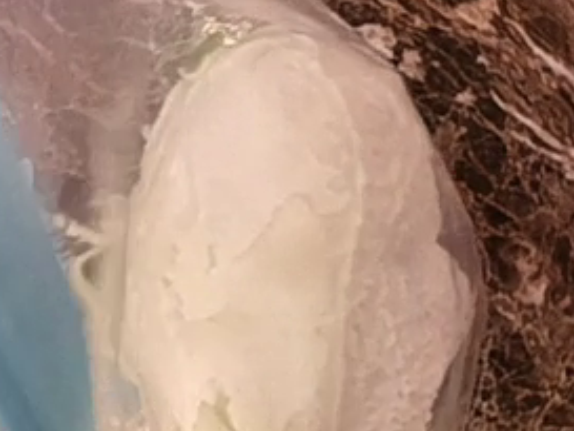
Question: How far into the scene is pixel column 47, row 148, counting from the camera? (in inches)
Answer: 9.6in.

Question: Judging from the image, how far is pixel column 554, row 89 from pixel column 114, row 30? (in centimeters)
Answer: About 15.0cm apart.

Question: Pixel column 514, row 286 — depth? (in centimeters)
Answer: About 21.3cm.

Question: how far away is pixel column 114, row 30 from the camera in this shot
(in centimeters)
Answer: The depth is 24.5cm.

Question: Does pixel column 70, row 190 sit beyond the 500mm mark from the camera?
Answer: No

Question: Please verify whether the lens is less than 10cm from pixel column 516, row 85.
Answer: No

